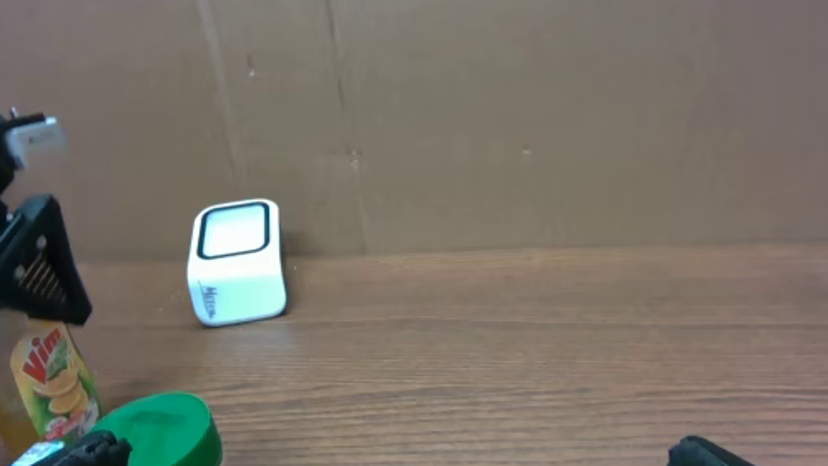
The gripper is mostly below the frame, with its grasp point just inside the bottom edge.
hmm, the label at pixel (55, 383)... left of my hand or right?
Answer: Left.
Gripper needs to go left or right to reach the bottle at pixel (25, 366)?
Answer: Left.
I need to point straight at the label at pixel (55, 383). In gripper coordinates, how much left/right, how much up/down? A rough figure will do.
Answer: Left: 9 inches / down: 5 inches.
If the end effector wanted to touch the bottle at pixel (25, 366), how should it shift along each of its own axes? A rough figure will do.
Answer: Left: 9 inches / down: 5 inches / forward: 8 inches.
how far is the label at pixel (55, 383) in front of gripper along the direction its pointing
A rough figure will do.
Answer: 8 inches.
